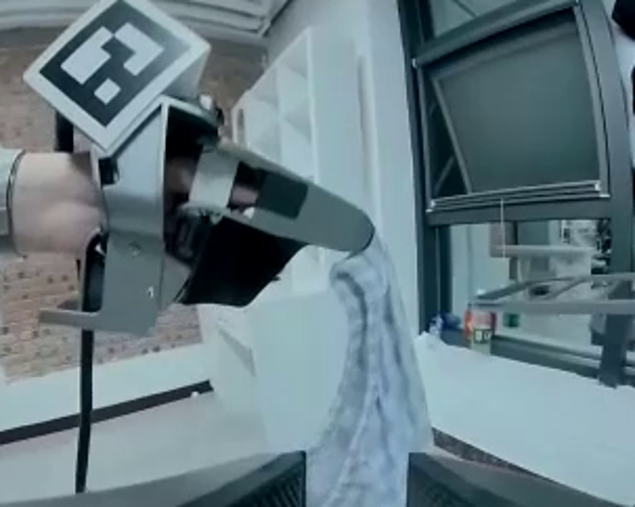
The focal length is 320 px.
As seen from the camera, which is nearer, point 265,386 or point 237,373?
point 265,386

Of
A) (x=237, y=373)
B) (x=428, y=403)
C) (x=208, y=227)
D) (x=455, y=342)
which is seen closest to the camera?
(x=208, y=227)

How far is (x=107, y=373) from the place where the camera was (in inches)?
68.01

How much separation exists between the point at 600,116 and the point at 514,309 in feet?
3.108

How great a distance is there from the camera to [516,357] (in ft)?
3.889

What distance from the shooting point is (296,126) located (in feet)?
4.742

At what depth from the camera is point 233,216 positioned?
14.9 centimetres

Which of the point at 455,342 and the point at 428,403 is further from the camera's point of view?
the point at 455,342

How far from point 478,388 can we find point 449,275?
0.721 m

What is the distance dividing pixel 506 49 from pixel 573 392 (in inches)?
58.67

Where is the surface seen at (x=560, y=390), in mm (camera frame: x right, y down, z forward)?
(891, 489, 898)

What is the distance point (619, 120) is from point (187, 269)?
129.9cm

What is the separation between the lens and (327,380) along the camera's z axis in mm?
1288

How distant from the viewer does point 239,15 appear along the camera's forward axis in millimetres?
1877

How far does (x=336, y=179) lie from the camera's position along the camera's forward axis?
1325 millimetres

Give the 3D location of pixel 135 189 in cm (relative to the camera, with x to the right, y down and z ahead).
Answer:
(-7.1, -2.6, 11.8)

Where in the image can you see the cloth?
(363,466)

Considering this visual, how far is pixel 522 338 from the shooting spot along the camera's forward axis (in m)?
1.269
